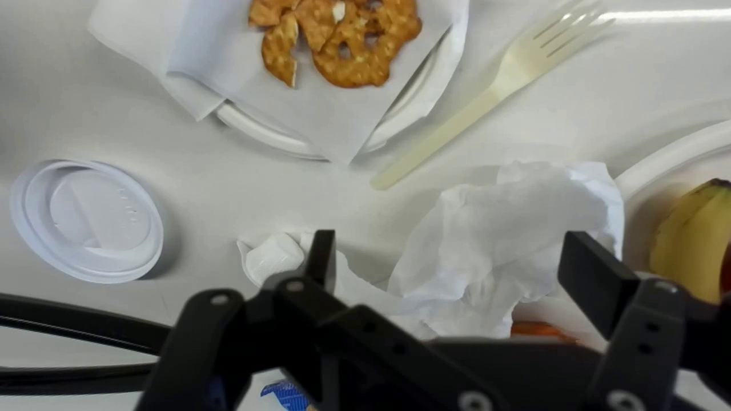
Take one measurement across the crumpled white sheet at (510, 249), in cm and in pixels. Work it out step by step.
Real span: about 7.2 cm
Edge pixels: (466, 185), (543, 296)
Apparent span = sqrt((543 - 466)^2 + (296 - 185)^2) = 135 px
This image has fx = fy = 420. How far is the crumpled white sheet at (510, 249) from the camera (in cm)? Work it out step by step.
Depth = focal length * real span / apparent span = 420 * 7.2 / 135 = 22.4 cm
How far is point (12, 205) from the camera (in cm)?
26.4
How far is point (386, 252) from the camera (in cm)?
29.0
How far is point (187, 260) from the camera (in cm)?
30.1
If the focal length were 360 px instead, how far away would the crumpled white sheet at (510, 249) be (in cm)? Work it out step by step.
Depth = focal length * real span / apparent span = 360 * 7.2 / 135 = 19.2 cm
